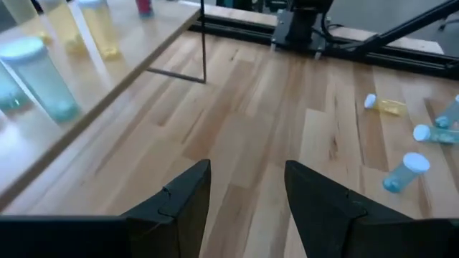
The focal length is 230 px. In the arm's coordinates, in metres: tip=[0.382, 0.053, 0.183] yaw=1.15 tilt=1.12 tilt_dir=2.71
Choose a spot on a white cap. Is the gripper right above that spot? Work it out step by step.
White cap: at (417, 163)
Going straight down, the gripper lands: below the image
Offset right in the image ≈ 0.218 m
Offset up in the image ≈ 0.104 m
Image right, in the arm's axes = (cos(yaw), sin(yaw)) = (cos(1.15), sin(1.15)) = (0.408, 0.913)
Image up, in the arm's axes = (-sin(yaw), cos(yaw)) = (-0.913, 0.408)
Move = offset right × image right + offset up × image up = 0.218 × (0.408, 0.913) + 0.104 × (-0.913, 0.408) = (-0.006, 0.241) m
Target = tip + move = (0.382, 0.053) + (-0.006, 0.241) = (0.376, 0.294) m
Distance to move = √((-0.006)² + 0.241²) = 0.241 m
Lined up (within 0.02 m)? 0.241 ≥ 0.02, so no
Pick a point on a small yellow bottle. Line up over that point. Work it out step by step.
Small yellow bottle: at (391, 107)
Going straight down, the gripper lands: below the image
Offset right in the image ≈ 0.288 m
Offset up in the image ≈ 0.266 m
Image right, in the arm's axes = (cos(yaw), sin(yaw)) = (cos(1.15), sin(1.15)) = (0.408, 0.913)
Image up, in the arm's axes = (-sin(yaw), cos(yaw)) = (-0.913, 0.408)
Move = offset right × image right + offset up × image up = 0.288 × (0.408, 0.913) + 0.266 × (-0.913, 0.408) = (-0.125, 0.371) m
Target = tip + move = (0.382, 0.053) + (-0.125, 0.371) = (0.257, 0.424) m
Distance to move = √((-0.125)² + 0.371²) = 0.391 m
Lined up already (within 0.02 m)? 0.391 ≥ 0.02, so no
